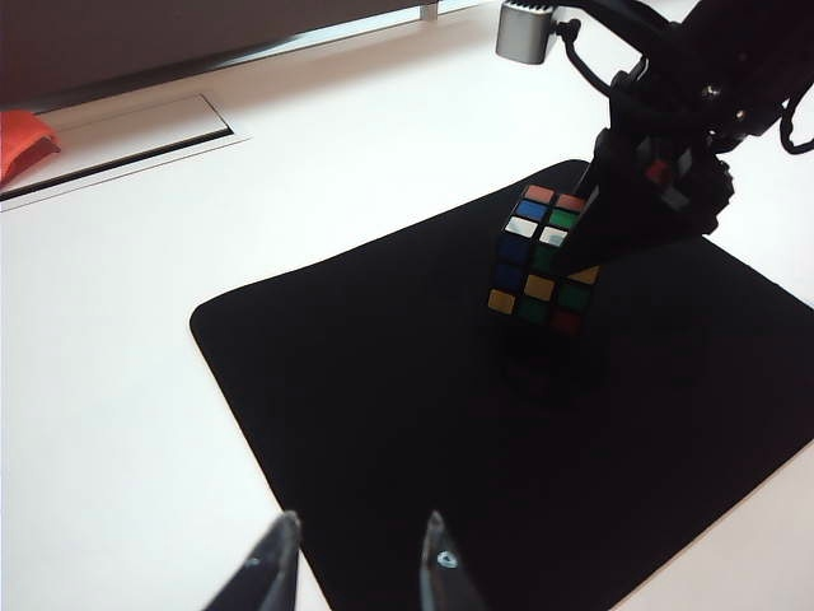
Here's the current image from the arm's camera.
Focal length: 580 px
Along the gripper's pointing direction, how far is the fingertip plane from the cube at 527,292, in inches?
9.7 in
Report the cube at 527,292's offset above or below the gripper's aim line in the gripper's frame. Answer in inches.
3.2 in down
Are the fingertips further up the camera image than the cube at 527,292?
no
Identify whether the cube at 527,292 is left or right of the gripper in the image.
right
